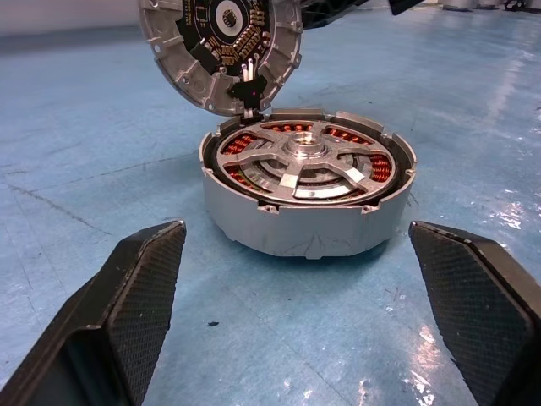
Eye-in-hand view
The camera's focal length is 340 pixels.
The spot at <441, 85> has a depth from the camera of 34.3 centimeters.
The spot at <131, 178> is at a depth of 18.3 centimeters.
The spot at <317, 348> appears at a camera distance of 11.0 centimeters.
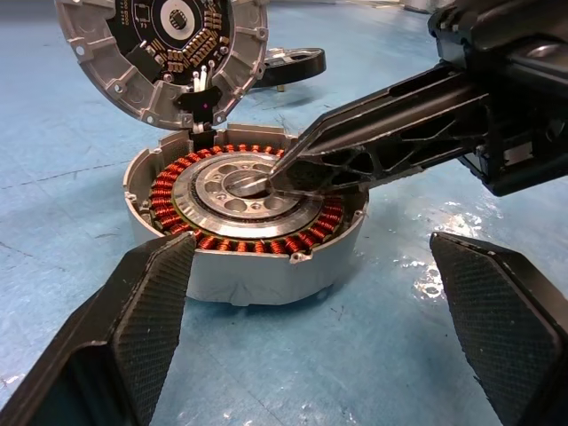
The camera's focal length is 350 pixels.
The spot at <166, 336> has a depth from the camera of 8.3 centimeters.
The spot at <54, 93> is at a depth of 24.8 centimeters.
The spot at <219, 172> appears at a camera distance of 15.1 centimeters.
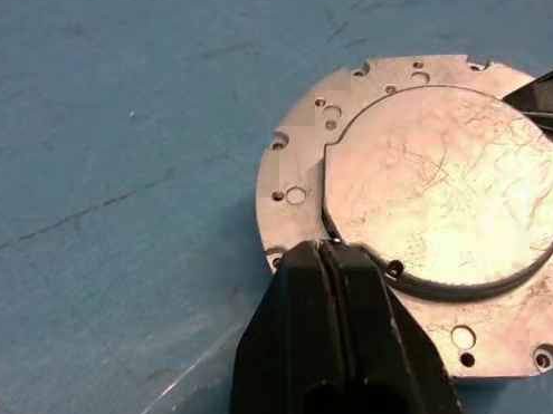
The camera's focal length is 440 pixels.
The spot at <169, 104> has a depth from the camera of 17.8 centimeters.
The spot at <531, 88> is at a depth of 12.5 centimeters.
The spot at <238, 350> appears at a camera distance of 7.1 centimeters.
